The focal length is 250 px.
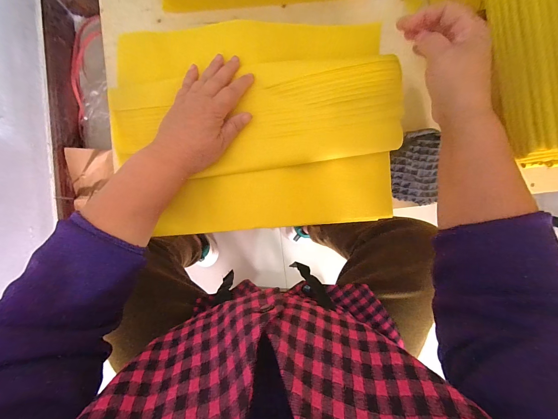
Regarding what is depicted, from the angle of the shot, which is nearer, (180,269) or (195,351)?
(195,351)

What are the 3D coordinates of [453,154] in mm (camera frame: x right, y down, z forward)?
(191, -60, 267)

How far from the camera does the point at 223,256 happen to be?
0.80 metres

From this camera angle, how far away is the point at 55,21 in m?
0.74

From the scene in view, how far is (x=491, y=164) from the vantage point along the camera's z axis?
250 millimetres

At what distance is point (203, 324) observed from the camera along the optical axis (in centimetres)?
25.0

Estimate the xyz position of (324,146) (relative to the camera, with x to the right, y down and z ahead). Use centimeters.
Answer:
(5.9, -8.2, 31.9)

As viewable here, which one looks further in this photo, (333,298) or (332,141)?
(333,298)

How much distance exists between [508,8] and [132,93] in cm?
44.5

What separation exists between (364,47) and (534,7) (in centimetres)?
16.6

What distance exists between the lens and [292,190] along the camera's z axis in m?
0.33

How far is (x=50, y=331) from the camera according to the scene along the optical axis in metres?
0.20

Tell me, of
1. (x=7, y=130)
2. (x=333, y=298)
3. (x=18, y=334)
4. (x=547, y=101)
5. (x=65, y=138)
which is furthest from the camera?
(x=65, y=138)

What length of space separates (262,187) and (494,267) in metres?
0.26

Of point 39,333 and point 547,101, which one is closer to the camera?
point 39,333

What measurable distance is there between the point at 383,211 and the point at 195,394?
0.29m

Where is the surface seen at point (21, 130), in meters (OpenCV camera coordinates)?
(-0.641, -0.197, 0.610)

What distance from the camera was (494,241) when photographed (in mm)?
241

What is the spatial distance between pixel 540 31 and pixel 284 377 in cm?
39.6

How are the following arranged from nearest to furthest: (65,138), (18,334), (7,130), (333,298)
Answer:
(18,334), (333,298), (7,130), (65,138)

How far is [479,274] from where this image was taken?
0.25 metres

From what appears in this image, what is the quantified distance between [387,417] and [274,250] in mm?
668

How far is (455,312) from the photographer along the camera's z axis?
0.26 metres
